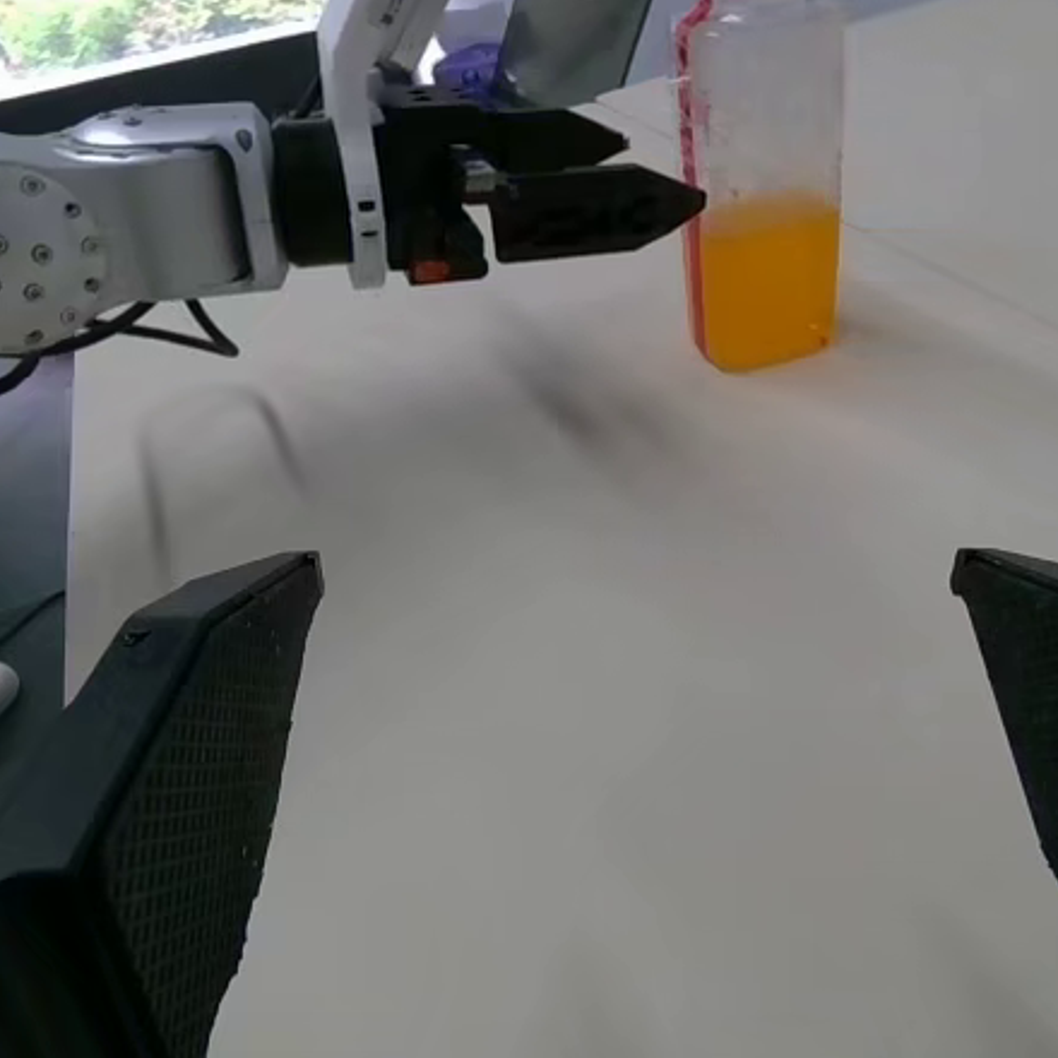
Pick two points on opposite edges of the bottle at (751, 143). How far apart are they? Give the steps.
Physical size: about 5.6 cm
Opposite edges: (681, 143), (840, 143)
Apparent size = 840 - 681 = 159 px
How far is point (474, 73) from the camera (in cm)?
102.0
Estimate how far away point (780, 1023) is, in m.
0.18
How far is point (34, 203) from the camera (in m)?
0.27
